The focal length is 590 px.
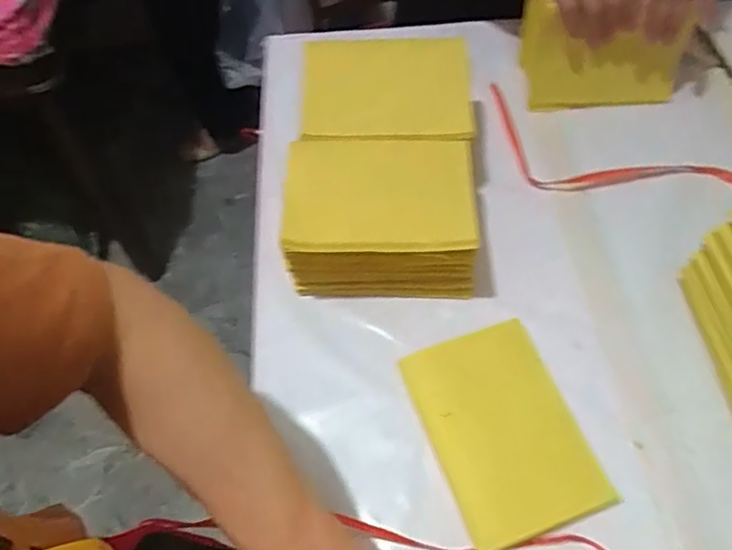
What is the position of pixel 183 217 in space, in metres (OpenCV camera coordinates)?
(-0.633, -0.197, 2.041)

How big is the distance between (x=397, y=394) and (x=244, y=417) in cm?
20.7

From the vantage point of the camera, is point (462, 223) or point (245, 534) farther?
point (462, 223)

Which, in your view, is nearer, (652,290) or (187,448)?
(187,448)

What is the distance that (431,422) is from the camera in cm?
48.4

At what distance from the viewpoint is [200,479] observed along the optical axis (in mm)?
298

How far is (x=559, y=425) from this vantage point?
0.464 m

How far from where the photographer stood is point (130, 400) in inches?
11.46

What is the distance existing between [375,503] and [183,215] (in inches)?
68.94

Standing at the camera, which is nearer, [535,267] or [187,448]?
[187,448]

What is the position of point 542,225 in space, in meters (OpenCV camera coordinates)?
(0.174, -0.049, 0.582)

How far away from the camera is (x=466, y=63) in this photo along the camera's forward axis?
570mm

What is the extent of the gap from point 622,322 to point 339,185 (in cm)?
27.4

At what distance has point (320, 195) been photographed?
51.5 centimetres

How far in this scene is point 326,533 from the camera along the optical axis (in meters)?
0.315

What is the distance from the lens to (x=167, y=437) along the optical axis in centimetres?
29.3

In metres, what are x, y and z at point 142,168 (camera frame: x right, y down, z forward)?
(-0.741, -0.353, 1.960)

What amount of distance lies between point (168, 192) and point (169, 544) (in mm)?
1751

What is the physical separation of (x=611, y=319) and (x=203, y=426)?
371 millimetres

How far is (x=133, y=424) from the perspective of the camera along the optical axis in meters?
0.292

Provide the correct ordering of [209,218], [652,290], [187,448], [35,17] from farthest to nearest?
[209,218] → [35,17] → [652,290] → [187,448]

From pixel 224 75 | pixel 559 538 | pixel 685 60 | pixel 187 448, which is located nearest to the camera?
pixel 187 448

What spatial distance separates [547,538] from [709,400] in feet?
0.553
